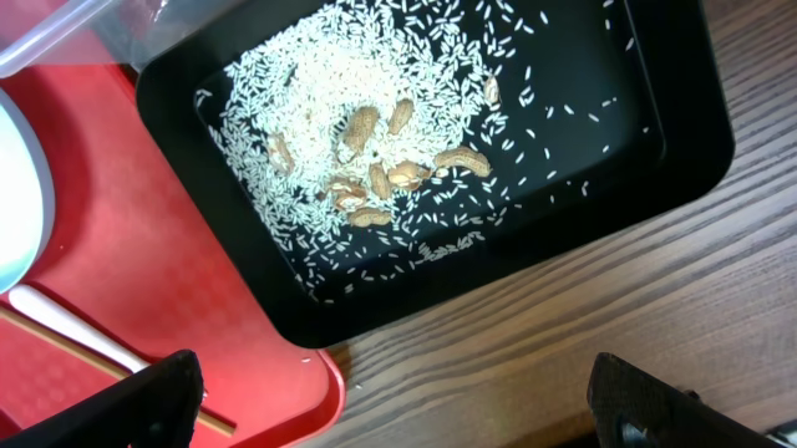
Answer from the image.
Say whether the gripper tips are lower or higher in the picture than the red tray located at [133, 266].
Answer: lower
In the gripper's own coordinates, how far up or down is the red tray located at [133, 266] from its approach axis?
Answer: 7.5 centimeters down
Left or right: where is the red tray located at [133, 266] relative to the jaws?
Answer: left
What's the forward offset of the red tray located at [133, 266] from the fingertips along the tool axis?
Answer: 17.2 centimeters
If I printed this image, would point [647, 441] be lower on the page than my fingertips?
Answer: yes
